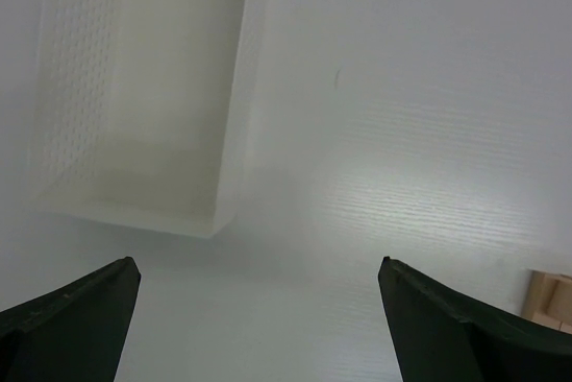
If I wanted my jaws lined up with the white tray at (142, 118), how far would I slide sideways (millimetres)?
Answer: For the white tray at (142, 118): 102 millimetres to the left.
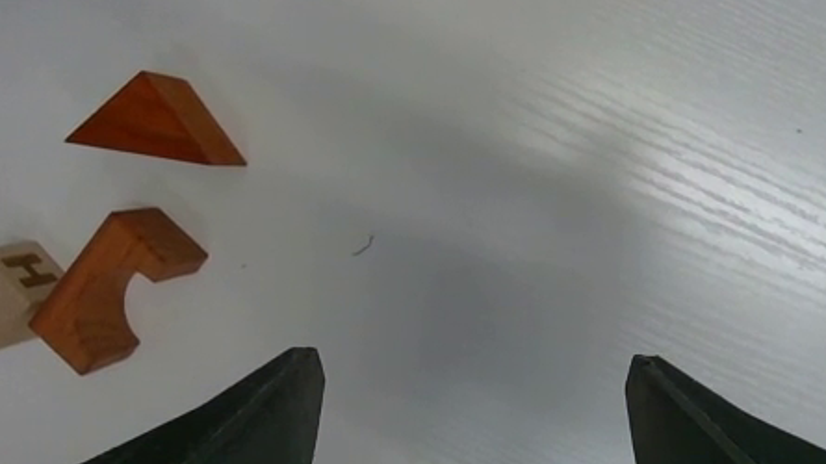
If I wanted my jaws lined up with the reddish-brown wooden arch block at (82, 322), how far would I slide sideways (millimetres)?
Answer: For the reddish-brown wooden arch block at (82, 322): 147 millimetres to the left.
